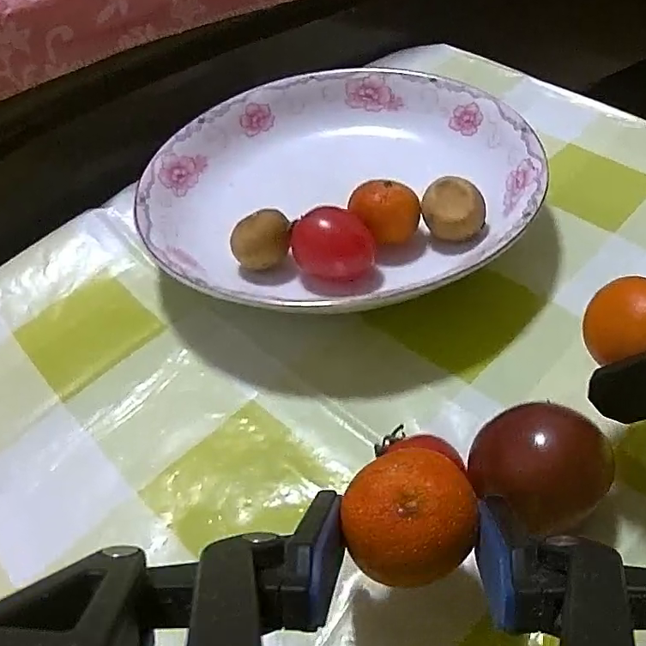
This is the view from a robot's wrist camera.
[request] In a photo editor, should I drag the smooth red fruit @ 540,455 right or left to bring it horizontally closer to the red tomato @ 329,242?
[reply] Left
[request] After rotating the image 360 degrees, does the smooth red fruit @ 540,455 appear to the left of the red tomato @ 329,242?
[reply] No
